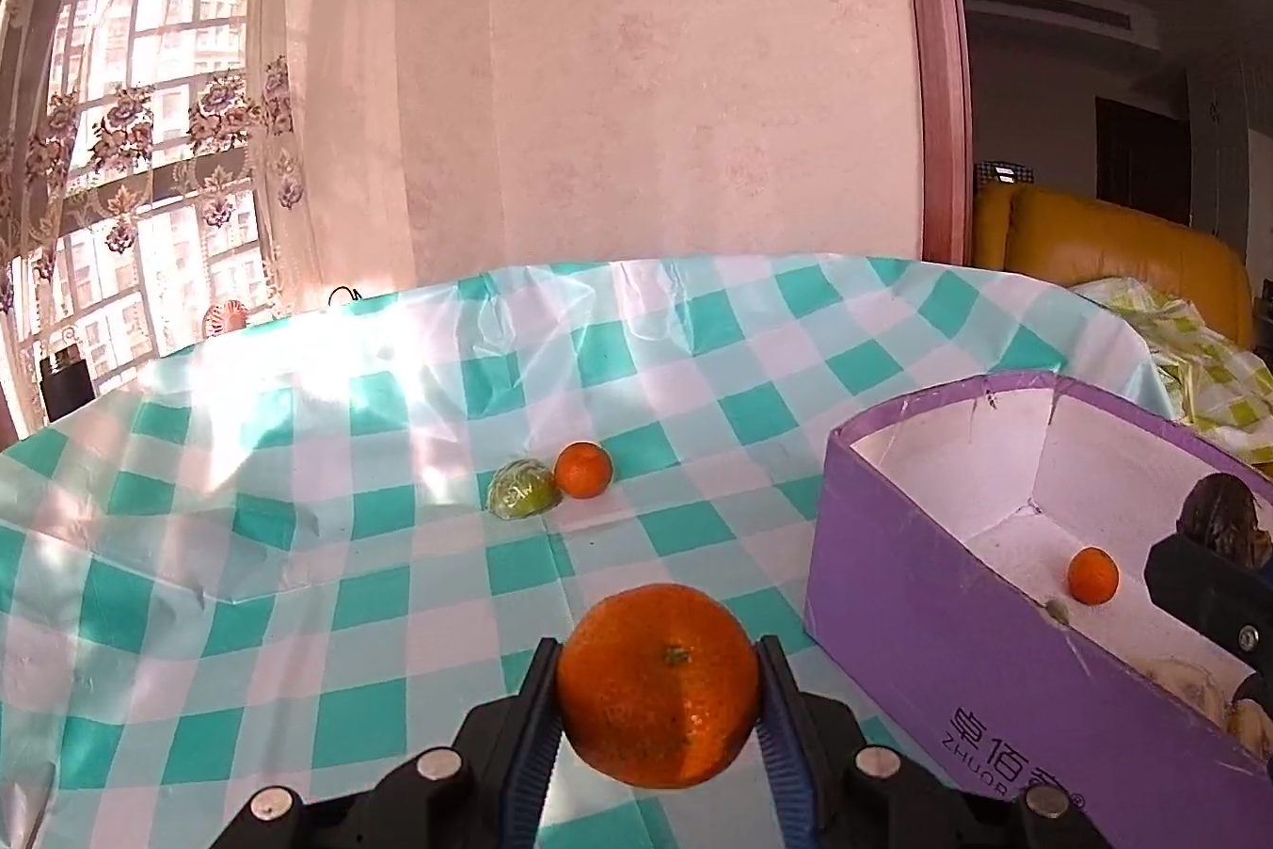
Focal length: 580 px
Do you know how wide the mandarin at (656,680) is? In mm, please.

37 millimetres.

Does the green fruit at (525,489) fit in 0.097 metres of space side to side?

Yes.

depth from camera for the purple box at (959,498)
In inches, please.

14.0 inches.

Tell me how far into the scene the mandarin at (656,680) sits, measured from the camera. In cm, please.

9.7 centimetres.

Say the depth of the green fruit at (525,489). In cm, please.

43.0 centimetres.

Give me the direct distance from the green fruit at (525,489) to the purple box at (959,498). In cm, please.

31.2 centimetres.

